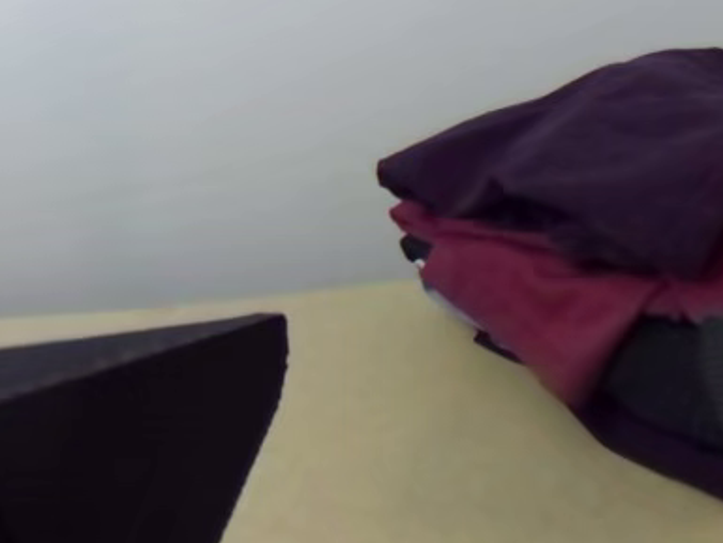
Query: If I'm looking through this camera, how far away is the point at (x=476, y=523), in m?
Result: In camera coordinates, the point at (x=476, y=523) has a depth of 0.276m.
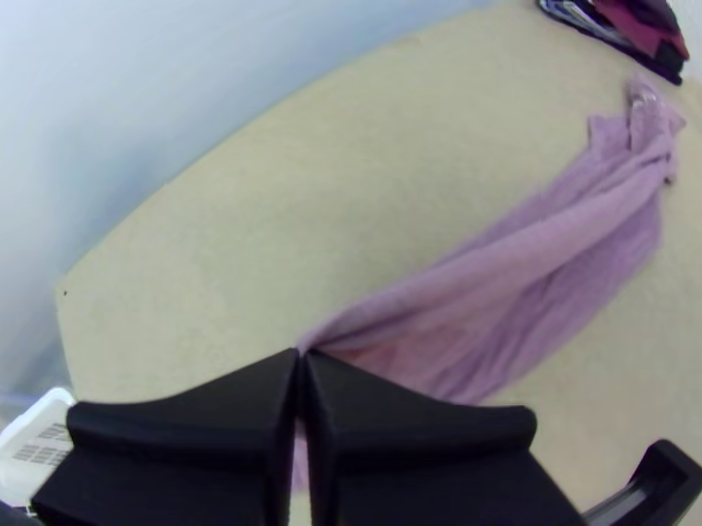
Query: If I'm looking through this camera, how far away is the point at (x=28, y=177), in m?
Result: In camera coordinates, the point at (x=28, y=177) has a depth of 0.247m.
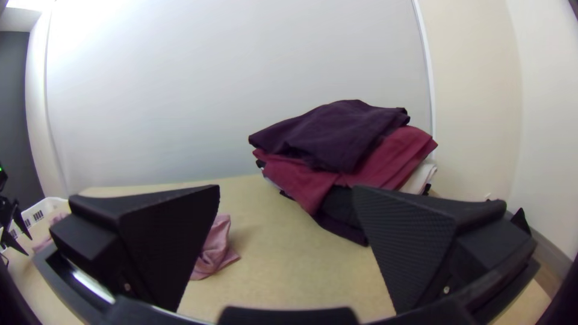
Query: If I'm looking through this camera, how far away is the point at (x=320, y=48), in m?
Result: In camera coordinates, the point at (x=320, y=48) has a depth of 0.577m.
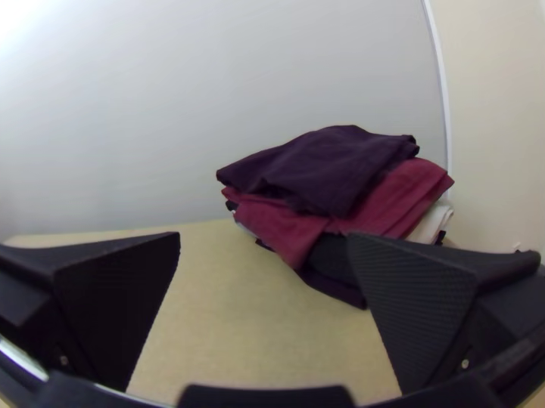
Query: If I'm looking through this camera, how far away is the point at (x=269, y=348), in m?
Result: In camera coordinates, the point at (x=269, y=348) has a depth of 0.225m.
